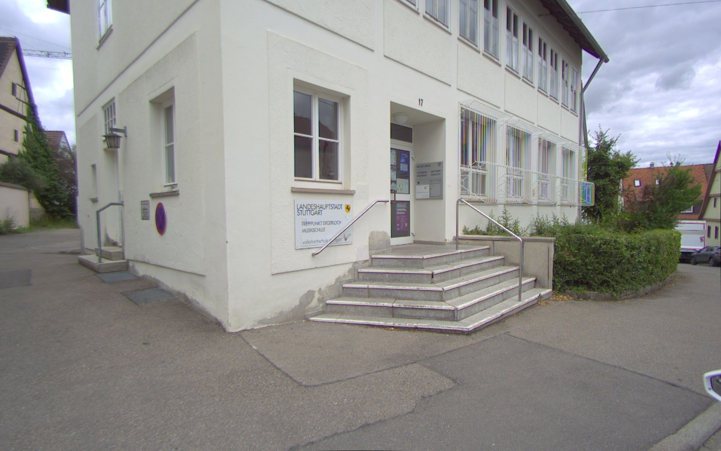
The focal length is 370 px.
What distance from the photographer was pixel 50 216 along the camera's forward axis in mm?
31084

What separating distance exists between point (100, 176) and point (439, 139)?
7.43 metres

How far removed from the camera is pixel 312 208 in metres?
5.27

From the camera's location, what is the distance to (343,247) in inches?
226

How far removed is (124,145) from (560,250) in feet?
27.6

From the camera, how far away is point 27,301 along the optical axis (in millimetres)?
5078

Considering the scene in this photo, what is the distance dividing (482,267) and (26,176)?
31233mm

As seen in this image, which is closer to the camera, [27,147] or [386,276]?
[386,276]

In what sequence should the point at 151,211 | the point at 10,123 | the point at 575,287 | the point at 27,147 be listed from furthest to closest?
1. the point at 27,147
2. the point at 10,123
3. the point at 575,287
4. the point at 151,211

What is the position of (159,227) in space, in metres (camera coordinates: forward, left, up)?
(5.58, 3.07, 0.01)

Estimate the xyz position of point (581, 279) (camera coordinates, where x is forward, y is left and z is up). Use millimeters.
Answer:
(7338, -4325, -980)

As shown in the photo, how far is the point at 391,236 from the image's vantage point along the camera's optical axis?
312 inches

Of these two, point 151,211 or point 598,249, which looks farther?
point 598,249

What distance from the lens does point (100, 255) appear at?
24.8ft

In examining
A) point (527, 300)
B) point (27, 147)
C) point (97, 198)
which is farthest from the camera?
point (27, 147)

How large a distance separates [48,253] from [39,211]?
83.2ft

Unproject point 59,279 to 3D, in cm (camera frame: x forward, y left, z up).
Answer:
(619, 508, -82)

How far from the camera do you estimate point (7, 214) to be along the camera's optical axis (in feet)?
71.7

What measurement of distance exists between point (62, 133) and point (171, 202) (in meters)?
51.8

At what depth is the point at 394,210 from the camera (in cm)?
814

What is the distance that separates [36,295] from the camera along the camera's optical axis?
5339mm

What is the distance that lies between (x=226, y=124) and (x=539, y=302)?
220 inches

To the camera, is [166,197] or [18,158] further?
[18,158]
